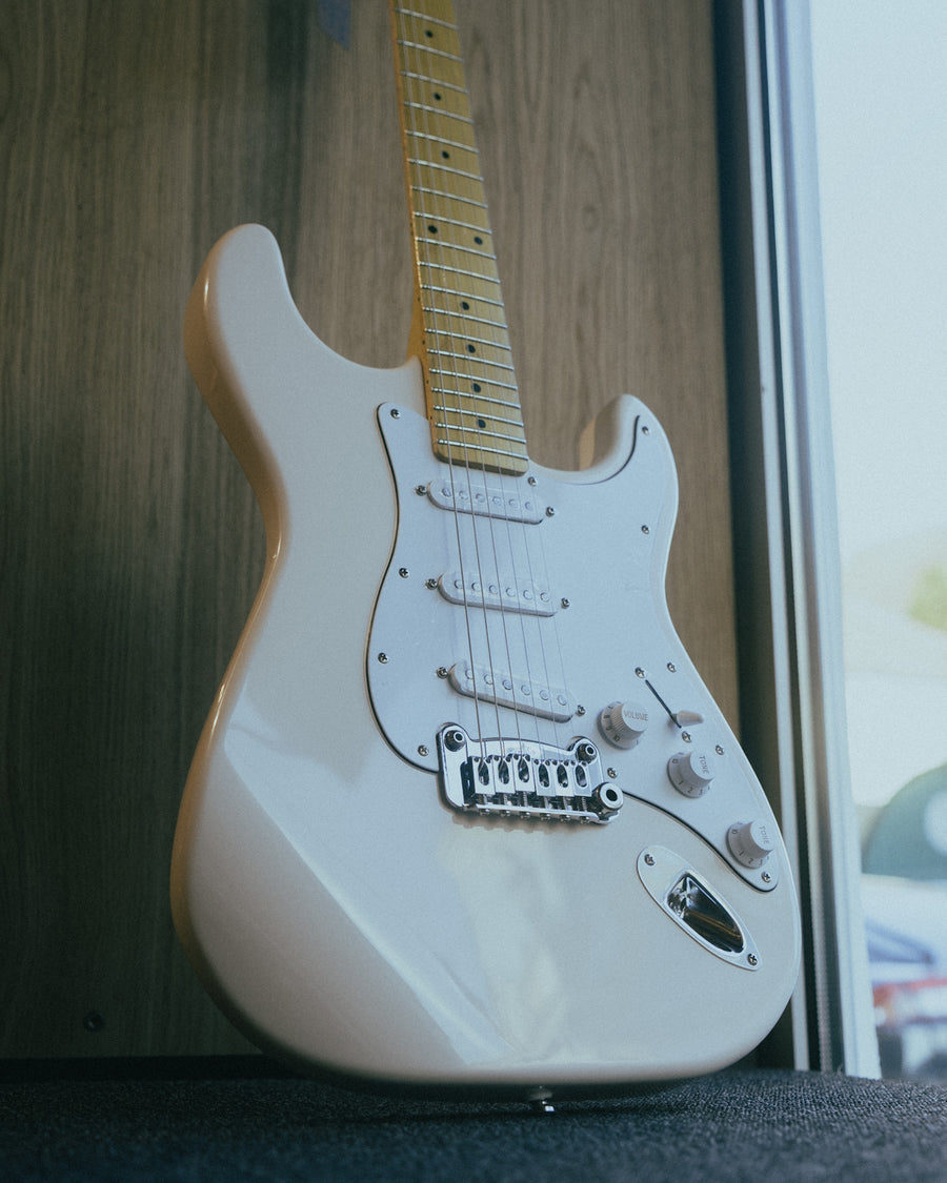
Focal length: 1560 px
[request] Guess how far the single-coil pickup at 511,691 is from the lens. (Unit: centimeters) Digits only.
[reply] 81.8
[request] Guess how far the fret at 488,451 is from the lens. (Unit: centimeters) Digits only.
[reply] 89.9
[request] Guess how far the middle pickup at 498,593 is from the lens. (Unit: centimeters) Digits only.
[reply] 85.0
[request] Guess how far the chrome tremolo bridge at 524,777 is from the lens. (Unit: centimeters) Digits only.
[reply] 79.0
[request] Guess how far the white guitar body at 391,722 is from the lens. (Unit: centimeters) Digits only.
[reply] 77.8
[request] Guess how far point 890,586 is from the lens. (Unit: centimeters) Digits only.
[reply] 105.0
